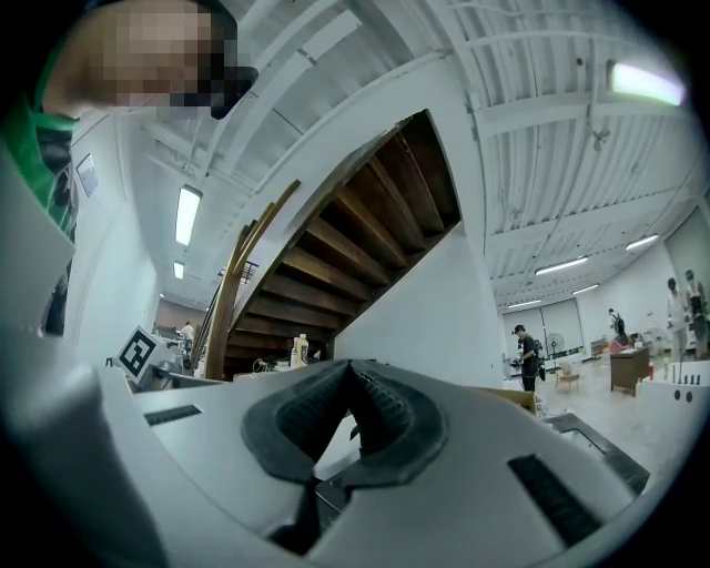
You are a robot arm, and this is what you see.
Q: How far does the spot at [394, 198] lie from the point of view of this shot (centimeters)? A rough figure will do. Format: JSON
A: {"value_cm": 115}
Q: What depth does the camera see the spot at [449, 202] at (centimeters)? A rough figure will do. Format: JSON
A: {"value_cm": 148}
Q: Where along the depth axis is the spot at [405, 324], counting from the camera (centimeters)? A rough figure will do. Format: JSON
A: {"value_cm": 169}
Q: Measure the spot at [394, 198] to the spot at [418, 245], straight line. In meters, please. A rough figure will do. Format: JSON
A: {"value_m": 0.72}
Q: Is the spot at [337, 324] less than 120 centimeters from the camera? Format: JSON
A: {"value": false}
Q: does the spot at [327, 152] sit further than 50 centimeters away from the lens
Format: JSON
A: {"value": true}
